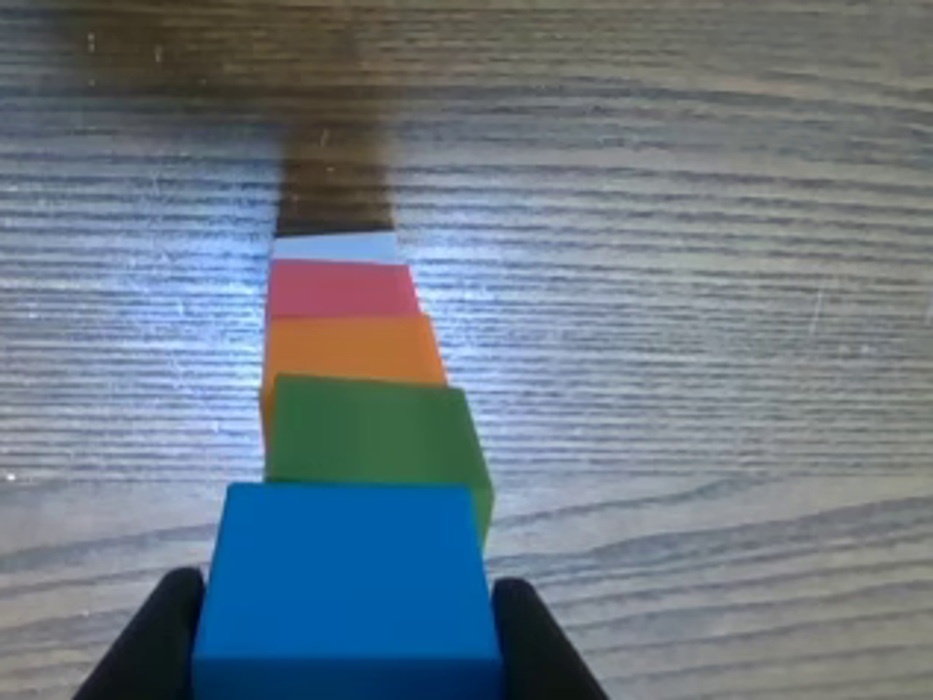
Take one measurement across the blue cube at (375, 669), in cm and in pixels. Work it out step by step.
Real size: about 2.5 cm
Opposite edges: (192, 669), (498, 669)
Size in pixels = 498 - 192 = 306 px
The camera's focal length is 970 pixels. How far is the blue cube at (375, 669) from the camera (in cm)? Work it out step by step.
Depth = focal length * real size / size in pixels = 970 * 2.5 / 306 = 7.9 cm
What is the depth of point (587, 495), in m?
0.23
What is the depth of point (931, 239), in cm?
20.9
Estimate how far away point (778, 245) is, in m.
0.21
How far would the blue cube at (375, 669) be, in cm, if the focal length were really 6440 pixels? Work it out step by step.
Depth = focal length * real size / size in pixels = 6440 * 2.5 / 306 = 52.6 cm
